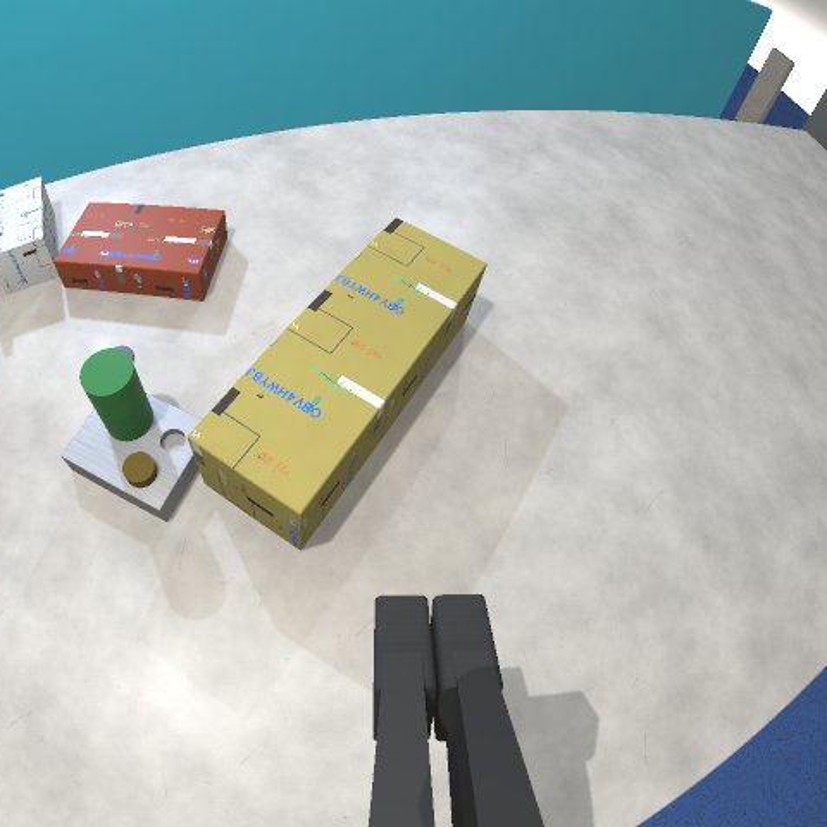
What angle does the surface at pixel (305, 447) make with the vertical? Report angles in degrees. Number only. 90
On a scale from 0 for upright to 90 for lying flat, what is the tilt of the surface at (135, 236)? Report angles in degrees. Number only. 90
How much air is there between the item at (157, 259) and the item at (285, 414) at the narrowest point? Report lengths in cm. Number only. 11
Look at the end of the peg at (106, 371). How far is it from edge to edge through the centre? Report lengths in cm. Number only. 4
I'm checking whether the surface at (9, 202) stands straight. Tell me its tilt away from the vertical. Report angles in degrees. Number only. 90
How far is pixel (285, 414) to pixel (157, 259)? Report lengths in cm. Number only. 20
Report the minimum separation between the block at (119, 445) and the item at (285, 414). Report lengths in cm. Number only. 1
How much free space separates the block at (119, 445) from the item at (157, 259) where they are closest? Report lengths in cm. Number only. 10
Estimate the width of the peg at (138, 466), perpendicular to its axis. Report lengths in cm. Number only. 2
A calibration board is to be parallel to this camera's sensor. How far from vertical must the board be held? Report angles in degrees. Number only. 58
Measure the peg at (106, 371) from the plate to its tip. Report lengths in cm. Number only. 6
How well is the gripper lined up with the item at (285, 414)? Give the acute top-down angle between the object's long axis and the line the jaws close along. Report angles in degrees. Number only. 58
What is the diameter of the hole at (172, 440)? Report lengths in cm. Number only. 2
